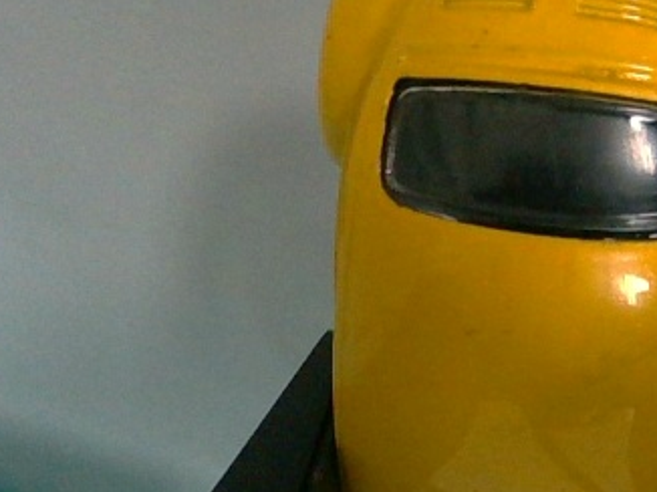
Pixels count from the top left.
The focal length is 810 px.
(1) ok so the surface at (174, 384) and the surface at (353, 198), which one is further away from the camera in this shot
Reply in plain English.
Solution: It's the surface at (174, 384).
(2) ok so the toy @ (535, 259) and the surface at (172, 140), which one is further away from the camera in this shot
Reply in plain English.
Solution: It's the surface at (172, 140).
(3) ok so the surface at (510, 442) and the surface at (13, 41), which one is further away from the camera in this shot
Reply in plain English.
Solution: It's the surface at (13, 41).
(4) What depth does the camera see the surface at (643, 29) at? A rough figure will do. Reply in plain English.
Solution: Somewhere near 63mm.
